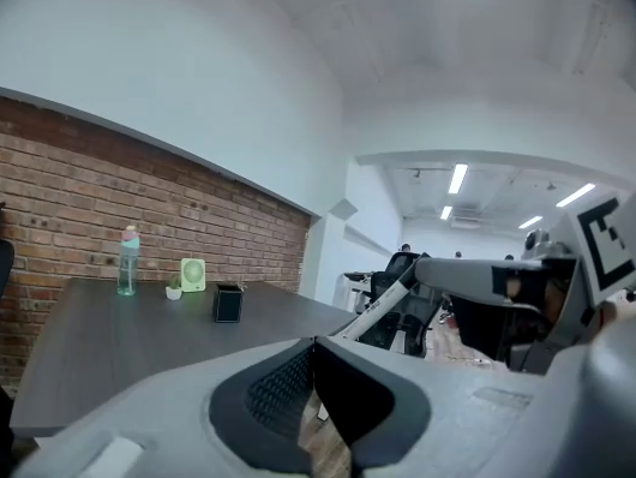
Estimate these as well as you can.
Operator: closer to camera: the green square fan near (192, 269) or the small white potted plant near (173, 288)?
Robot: The small white potted plant
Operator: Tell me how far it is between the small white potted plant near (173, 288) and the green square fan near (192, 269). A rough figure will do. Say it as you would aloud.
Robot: One hundred eighty-two millimetres
